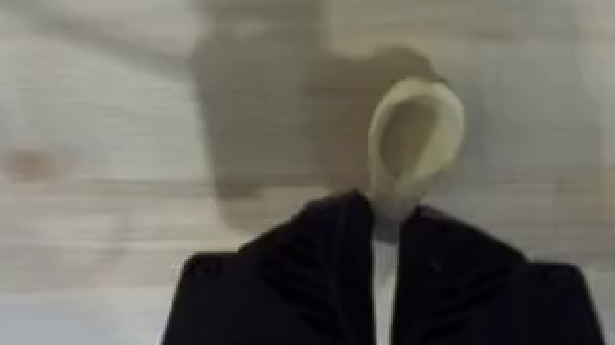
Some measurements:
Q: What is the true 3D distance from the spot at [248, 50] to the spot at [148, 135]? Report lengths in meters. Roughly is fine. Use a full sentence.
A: The distance of the spot at [248, 50] from the spot at [148, 135] is about 0.04 meters.
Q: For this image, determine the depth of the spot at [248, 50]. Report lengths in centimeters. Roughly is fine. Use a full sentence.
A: The camera is separated from the spot at [248, 50] by 19 centimeters.
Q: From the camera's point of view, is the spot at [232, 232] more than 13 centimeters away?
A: Yep.
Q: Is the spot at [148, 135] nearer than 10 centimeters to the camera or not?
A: Nope.
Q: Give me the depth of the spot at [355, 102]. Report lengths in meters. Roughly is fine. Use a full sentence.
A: The z-distance from the camera to the spot at [355, 102] is 0.20 meters.
